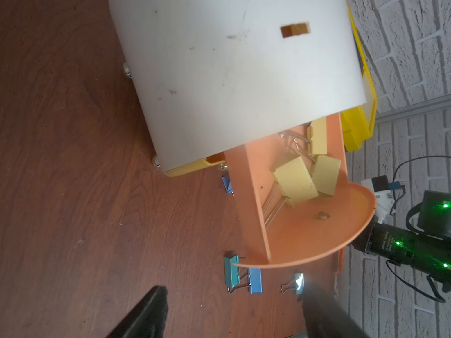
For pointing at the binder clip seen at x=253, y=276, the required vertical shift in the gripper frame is down.
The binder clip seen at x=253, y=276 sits 34.5 centimetres from the gripper's fingertips.
